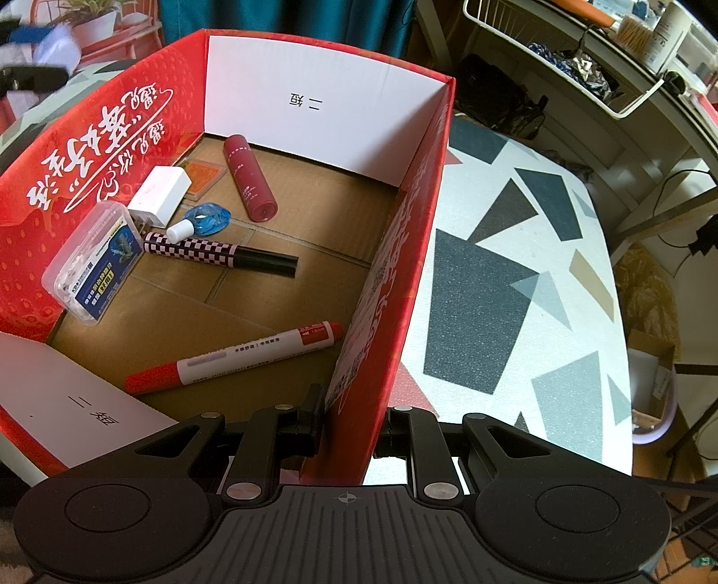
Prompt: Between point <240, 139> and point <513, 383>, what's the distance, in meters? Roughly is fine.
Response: approx. 0.32 m

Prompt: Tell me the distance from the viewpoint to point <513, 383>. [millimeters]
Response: approx. 230 mm

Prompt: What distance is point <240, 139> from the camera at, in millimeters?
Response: approx. 269 mm

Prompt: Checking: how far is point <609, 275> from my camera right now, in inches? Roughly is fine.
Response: approx. 13 in

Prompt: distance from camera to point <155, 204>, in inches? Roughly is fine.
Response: approx. 8 in

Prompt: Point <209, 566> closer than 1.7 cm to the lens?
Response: no

